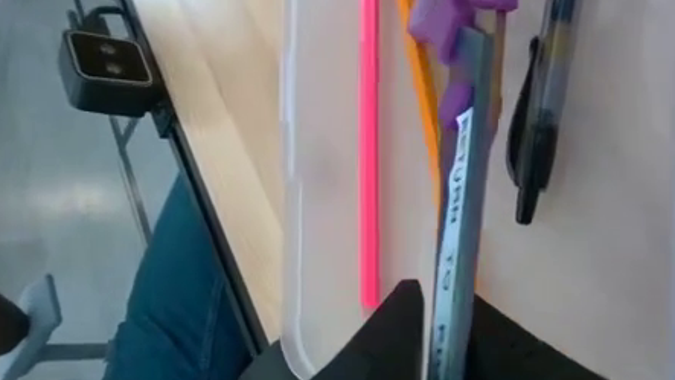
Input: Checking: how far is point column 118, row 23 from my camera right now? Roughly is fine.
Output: About 38cm
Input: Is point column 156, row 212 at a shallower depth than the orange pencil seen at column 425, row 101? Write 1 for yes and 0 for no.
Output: 0
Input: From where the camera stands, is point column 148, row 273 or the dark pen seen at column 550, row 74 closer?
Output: The dark pen seen at column 550, row 74
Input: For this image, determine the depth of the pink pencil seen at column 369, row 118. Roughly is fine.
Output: About 20cm
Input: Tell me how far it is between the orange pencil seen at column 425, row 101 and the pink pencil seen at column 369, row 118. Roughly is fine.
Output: About 3cm
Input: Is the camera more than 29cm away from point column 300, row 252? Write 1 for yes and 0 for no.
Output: 0
